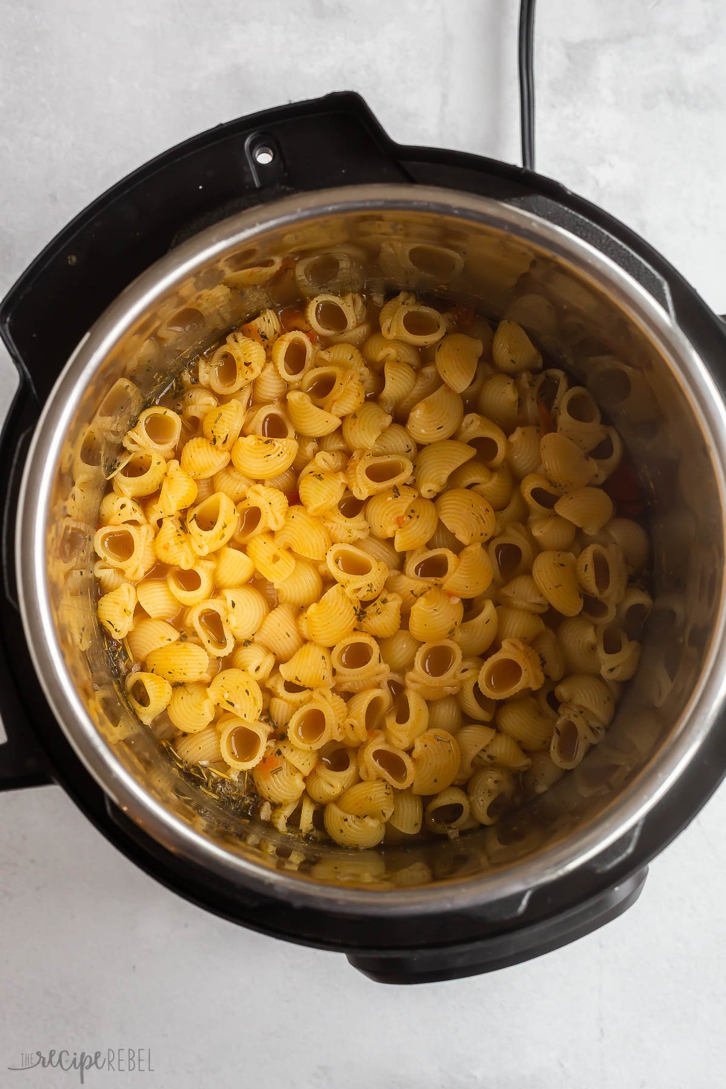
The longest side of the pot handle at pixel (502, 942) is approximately 103 mm.
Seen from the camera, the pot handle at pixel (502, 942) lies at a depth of 413 mm.
